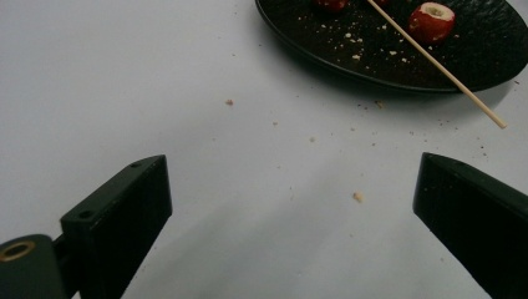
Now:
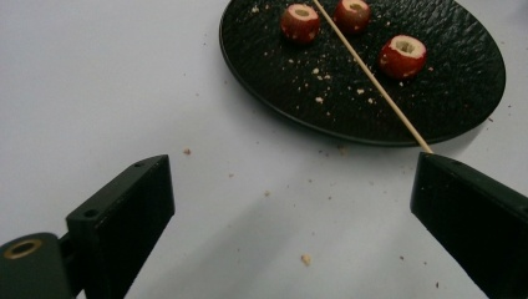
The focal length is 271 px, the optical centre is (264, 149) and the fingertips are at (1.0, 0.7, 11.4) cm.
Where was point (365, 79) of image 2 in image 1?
[396, 42]
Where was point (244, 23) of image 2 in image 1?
out of view
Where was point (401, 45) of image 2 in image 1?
[430, 11]
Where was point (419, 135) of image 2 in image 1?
[459, 82]
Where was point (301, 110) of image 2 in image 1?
[342, 62]
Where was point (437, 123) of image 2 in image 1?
[472, 77]
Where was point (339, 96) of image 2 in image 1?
[373, 56]
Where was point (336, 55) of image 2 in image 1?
[365, 23]
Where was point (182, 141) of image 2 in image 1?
[223, 94]
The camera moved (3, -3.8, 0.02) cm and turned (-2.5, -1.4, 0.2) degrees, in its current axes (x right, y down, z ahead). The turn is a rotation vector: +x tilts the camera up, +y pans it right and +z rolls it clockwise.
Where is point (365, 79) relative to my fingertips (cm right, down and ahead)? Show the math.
In image 1: (396, 42)
Lens distortion: small
Corrected for the turn = (396, 42) rotated by (2.5, 1.4, -0.2) degrees = (406, 26)
Disparity in y = 26 - 79 = -53 px
Pixels from centre = 26 - 149 = -123 px
Depth = (focal length * move down - pixels from centre * move ahead) / disparity = (271 * (-3.8) - (-123) * 0.02) / (-53) = (-1029.8 - (-2.46)) / (-53) = -1027.34 / (-53) = 19.4 cm
Right of the camera = (x - centre x) * depth / focal length = (365 - 264) * 19.4 / 271 = 7.2 cm
Down from the camera = (y - centre y) * depth / focal length = (79 - 149) * 19.4 / 271 = -5.0 cm
From the fingertips = (right, down, depth) - fingertips = (7.2, -5.0, 19.4) - (1.0, 0.7, 11.4) = (6.2, -5.7, 8.0) cm
If I closed now, would that point be between the fingertips? no
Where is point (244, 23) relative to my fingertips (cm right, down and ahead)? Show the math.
In image 1: out of view, so can't triangulate
Depth: about 21.1 cm
Right of the camera = (x - centre x) * depth / focal length = (244 - 264) * 21.1 / 271 = -1.6 cm
Down from the camera = (y - centre y) * depth / focal length = (23 - 149) * 21.1 / 271 = -9.8 cm
From the fingertips = (right, down, depth) - fingertips = (-1.6, -9.8, 21.1) - (1.0, 0.7, 11.4) = (-2.6, -10.5, 9.7) cm
If I closed now, would that point be between the fingertips? no
